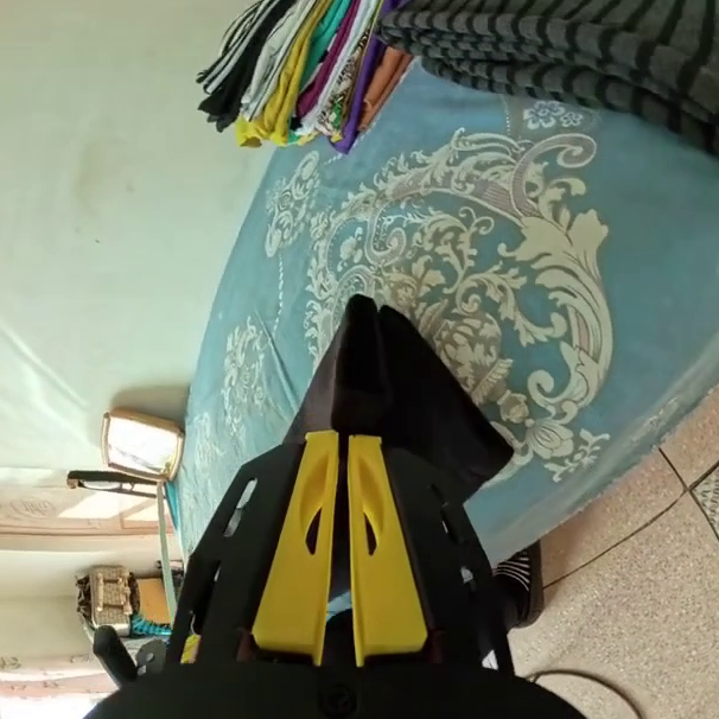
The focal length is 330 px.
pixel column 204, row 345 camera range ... 1.27 meters.
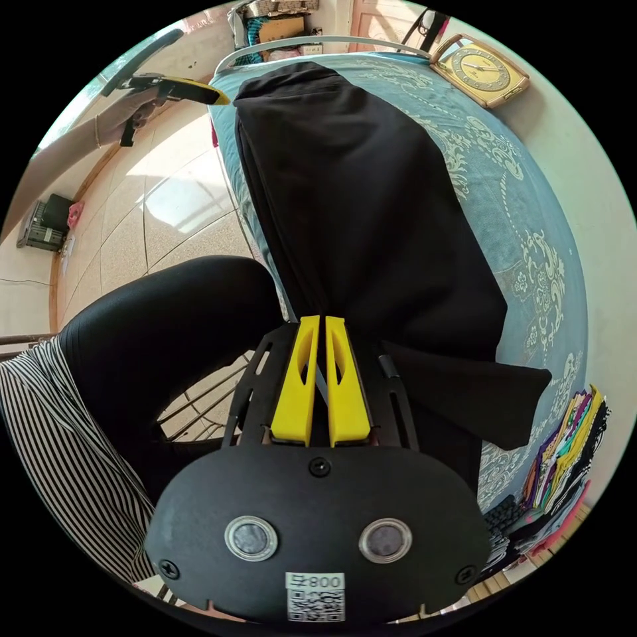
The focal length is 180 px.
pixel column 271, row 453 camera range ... 0.05 meters.
